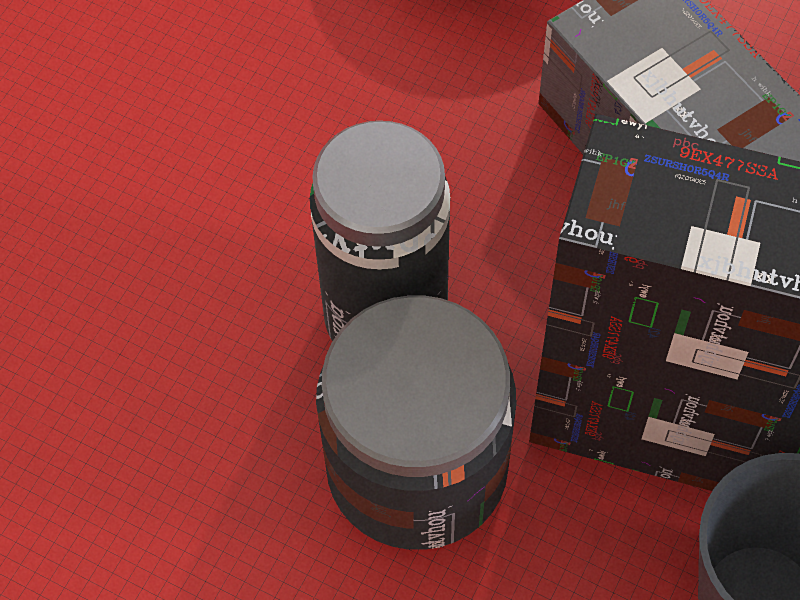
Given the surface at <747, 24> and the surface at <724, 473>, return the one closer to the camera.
the surface at <724, 473>
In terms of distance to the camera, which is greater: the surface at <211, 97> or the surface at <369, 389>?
the surface at <211, 97>
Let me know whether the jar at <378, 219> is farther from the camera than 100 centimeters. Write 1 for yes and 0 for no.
0
